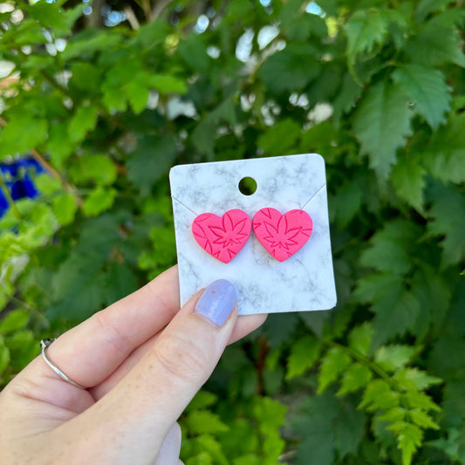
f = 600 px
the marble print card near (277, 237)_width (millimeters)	60
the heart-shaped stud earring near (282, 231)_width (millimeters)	17
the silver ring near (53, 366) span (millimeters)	20
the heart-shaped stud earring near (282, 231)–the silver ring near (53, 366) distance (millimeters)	83
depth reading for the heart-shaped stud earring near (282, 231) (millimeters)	178
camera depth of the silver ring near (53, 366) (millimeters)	188
